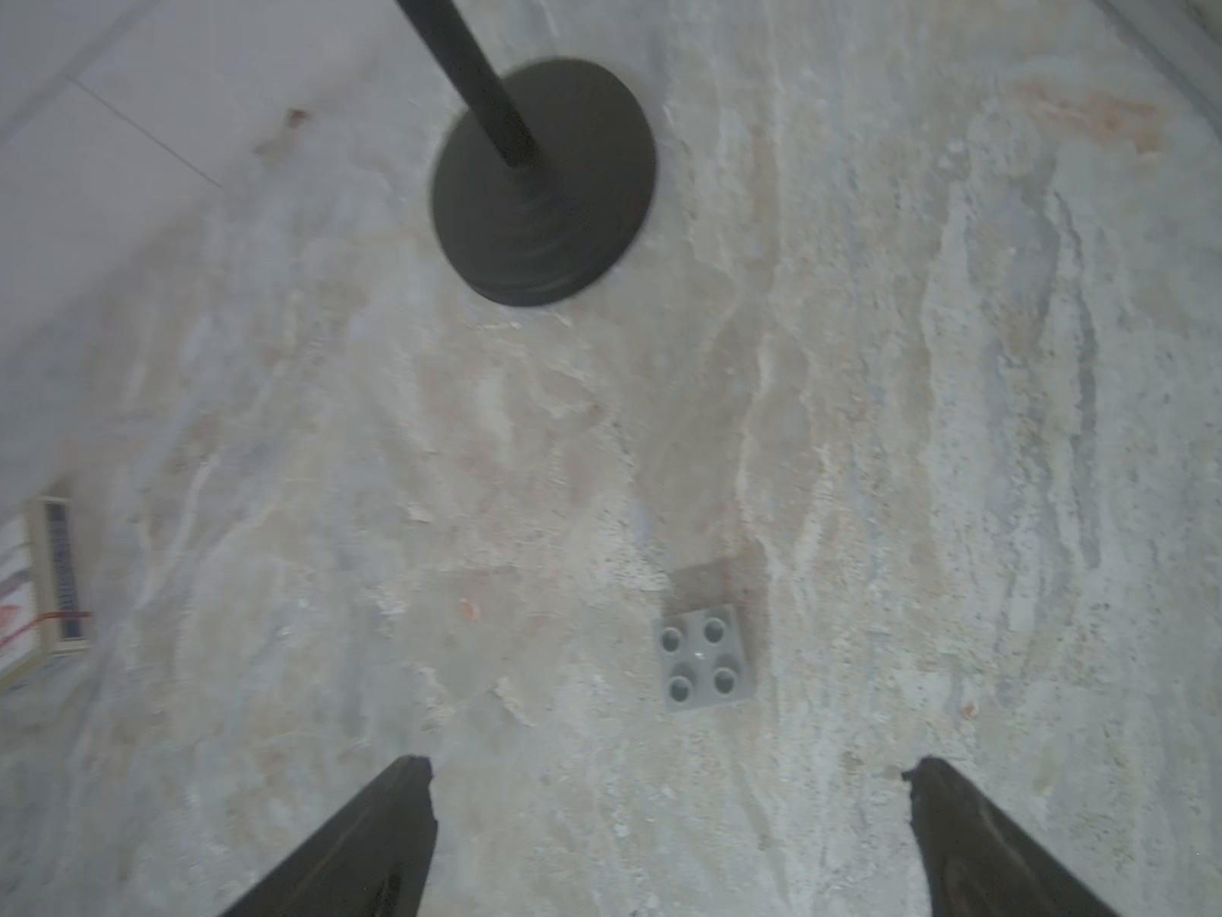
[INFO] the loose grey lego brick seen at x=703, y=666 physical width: 0.032 m.
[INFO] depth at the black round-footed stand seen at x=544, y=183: 0.250 m.
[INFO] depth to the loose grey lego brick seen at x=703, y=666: 0.189 m.
